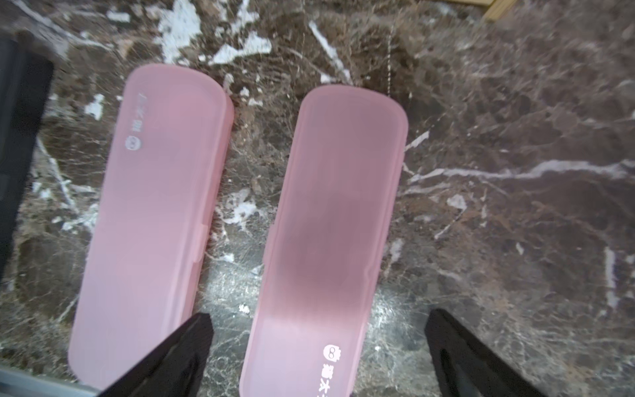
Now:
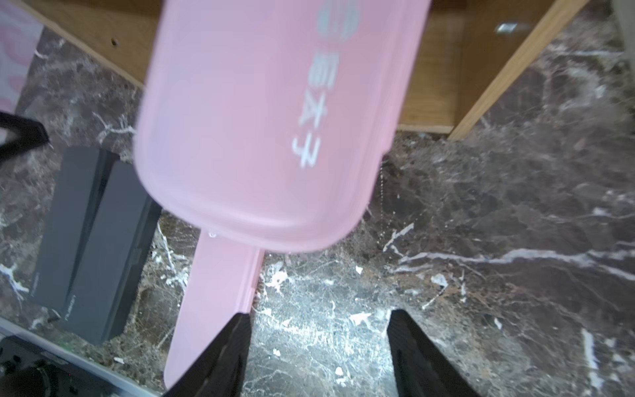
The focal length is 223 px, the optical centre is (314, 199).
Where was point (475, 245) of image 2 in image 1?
[501, 157]
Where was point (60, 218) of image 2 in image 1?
out of view
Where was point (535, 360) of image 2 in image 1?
[555, 285]
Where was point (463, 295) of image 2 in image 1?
[484, 218]
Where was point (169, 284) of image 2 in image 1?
[68, 230]
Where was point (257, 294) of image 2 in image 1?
[212, 235]
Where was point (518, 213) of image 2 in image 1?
[553, 117]
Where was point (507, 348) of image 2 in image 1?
[527, 275]
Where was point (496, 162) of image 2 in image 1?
[533, 51]
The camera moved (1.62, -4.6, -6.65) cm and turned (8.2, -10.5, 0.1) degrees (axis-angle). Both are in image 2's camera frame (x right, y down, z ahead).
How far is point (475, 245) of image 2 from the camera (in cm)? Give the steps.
Same point in image 1: (501, 157)
Lens distortion: small
Corrected for the turn = (501, 157) rotated by (-8.2, 10.5, -0.1) degrees = (579, 184)
Disparity in x = 579 - 475 = 104 px
Pixels from centre = 579 - 314 = 265 px
Depth = (focal length · move right - pixels from centre · move ahead) / disparity = (223 · 1.62 - 265 · (-6.65)) / 104 = (361.26 - (-1762.25)) / 104 = 2123.51 / 104 = 20.4 cm
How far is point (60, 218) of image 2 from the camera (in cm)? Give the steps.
Same point in image 1: out of view, so can't triangulate
Estimated depth ≈ 29.1 cm
